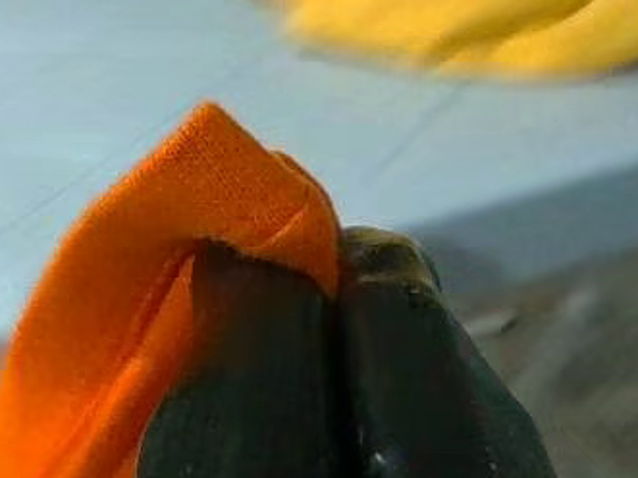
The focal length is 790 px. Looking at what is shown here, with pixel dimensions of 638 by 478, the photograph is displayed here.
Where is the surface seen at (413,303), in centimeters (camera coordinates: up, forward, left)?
(-0.6, 7.5, -0.9)

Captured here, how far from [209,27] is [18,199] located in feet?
0.53

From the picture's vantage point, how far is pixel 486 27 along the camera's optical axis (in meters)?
0.33

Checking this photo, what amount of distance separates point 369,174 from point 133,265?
19.4 cm

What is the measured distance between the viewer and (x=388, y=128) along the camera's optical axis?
0.983 feet

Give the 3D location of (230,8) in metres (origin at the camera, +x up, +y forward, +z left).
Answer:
(0.126, 0.427, 0.049)

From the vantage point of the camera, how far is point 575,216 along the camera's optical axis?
0.880 ft

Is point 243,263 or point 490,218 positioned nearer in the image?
point 243,263

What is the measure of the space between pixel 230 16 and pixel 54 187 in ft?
0.55

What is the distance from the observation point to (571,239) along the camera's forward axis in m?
0.27

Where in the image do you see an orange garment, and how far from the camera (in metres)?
(120, 369), 0.091 metres

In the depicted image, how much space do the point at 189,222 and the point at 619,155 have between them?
0.721ft

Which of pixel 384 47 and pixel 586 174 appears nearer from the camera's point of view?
pixel 586 174

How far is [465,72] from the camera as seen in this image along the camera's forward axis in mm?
326

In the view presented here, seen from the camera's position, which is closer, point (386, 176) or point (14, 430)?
point (14, 430)

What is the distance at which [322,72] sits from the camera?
34.4 centimetres

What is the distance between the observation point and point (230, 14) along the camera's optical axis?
418 mm

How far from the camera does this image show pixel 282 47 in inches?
14.68
